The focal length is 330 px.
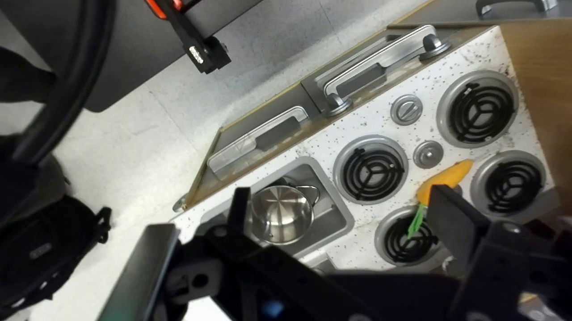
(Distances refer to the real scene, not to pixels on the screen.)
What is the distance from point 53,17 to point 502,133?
0.70 m

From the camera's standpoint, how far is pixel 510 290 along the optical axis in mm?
79

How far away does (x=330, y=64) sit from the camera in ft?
3.28

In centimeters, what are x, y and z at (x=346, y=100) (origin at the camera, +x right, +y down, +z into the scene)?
(11.4, -11.6, 61.7)

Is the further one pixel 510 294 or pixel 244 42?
pixel 244 42

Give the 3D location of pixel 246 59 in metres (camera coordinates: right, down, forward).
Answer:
(-0.128, -0.335, 1.067)

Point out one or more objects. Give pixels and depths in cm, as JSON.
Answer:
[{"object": "carrot", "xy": [445, 177], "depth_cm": 60.3}, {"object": "pot", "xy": [281, 216], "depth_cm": 66.4}]

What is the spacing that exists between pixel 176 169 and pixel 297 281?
1197 millimetres

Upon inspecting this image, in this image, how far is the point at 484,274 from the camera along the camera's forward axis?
0.08 meters

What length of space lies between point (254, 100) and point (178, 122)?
0.28m

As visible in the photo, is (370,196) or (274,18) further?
(274,18)

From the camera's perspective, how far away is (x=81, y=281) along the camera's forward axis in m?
1.38

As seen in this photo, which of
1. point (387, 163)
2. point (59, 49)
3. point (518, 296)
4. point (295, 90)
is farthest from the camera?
point (295, 90)

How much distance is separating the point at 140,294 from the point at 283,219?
1.940ft

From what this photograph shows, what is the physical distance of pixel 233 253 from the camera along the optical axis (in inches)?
4.05

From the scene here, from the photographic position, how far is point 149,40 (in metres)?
0.39

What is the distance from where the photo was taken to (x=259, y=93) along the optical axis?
110.7cm

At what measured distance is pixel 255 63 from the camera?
107.2cm
